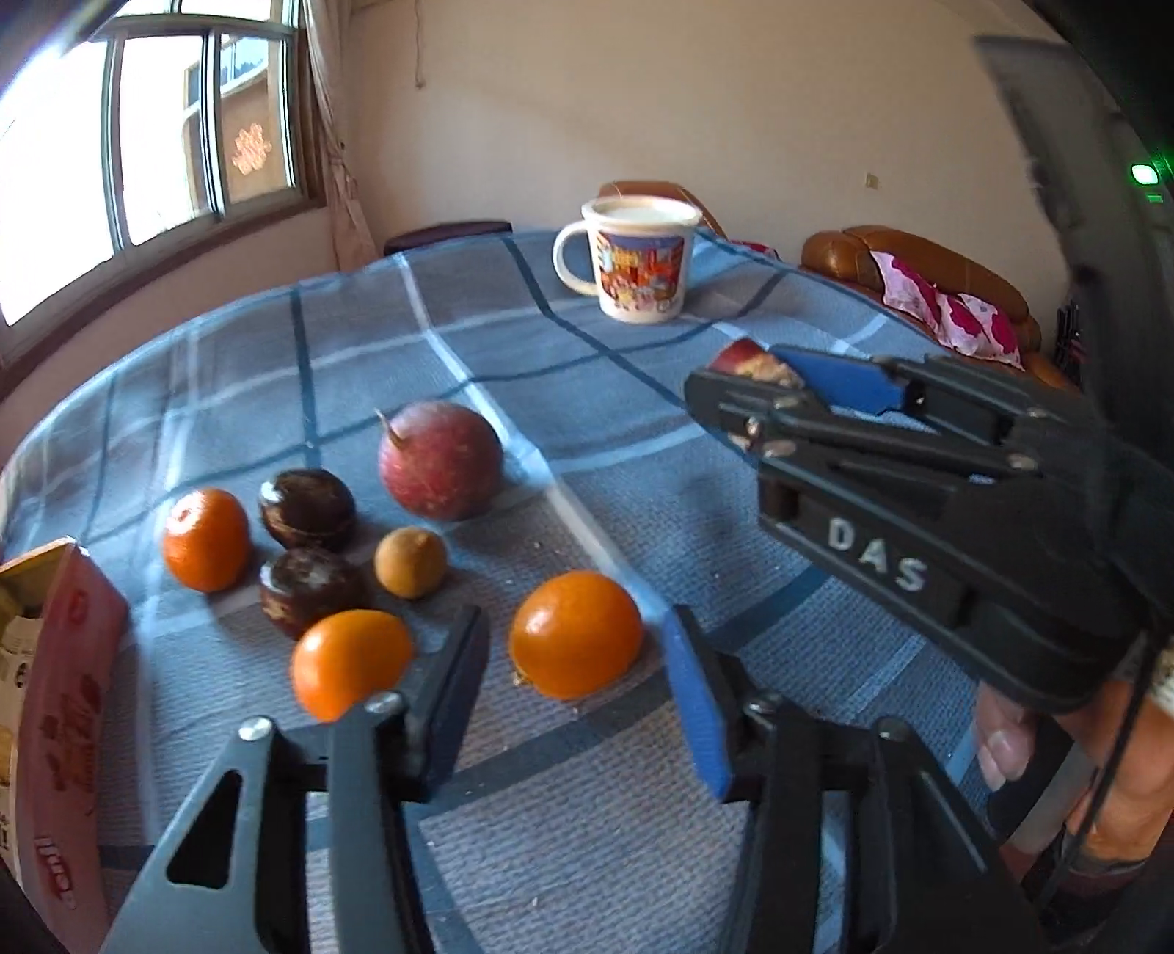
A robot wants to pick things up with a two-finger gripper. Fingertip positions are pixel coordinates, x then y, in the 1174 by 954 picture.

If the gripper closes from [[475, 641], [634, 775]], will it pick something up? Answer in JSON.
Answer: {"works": false, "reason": "slips"}

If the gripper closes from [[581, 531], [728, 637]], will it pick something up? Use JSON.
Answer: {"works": false, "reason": "misses"}

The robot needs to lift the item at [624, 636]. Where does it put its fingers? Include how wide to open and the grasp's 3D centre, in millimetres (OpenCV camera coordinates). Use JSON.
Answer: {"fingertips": [[480, 649], [670, 652]], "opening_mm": 60, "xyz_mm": [0, 47, 133]}

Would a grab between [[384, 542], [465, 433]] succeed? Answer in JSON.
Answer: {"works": true}

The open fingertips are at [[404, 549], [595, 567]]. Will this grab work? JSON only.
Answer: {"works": false, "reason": "misses"}

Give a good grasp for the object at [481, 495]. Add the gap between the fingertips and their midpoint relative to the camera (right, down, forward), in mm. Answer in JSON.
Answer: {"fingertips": [[368, 495], [523, 472]], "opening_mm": 66, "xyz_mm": [-53, -8, 179]}

